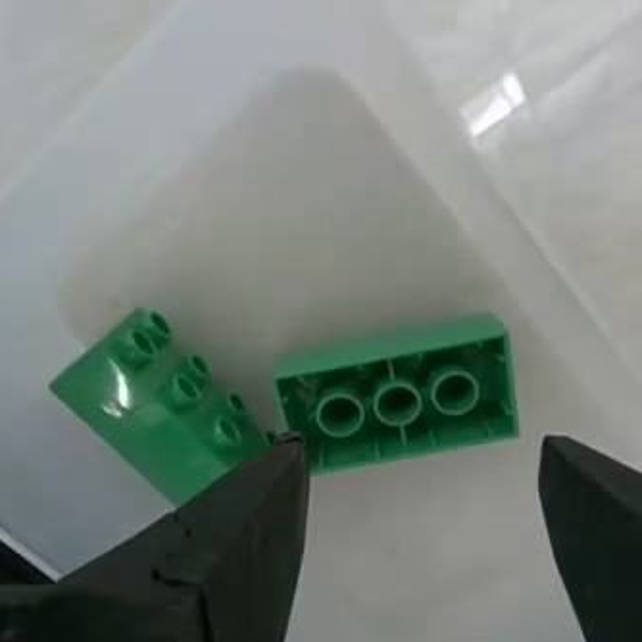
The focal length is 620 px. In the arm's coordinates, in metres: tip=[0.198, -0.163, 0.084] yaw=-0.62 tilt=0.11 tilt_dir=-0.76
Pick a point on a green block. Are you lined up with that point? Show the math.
Green block: at (389, 396)
Going straight down, the gripper lands at: (382, 335)
Error right in the image ≈ 0.002 m
Error up in the image ≈ -0.018 m
Image right, in the arm's axes = (cos(yaw), sin(yaw)) = (cos(-0.62), sin(-0.62)) = (0.814, -0.581)
Image up, in the arm's axes = (-sin(yaw), cos(yaw)) = (0.581, 0.814)
Move = error right * image right + error up * image up = 0.002 * (0.814, -0.581) + (-0.018) * (0.581, 0.814) = (-0.009, -0.016) m
Target = tip + move = (0.198, -0.163) + (-0.009, -0.016) = (0.189, -0.179) m
Length of the move = sqrt((-0.009)^2 + (-0.016)^2) = 0.018 m
Lined up (within 0.02 m)? 0.018 < 0.02, so yes
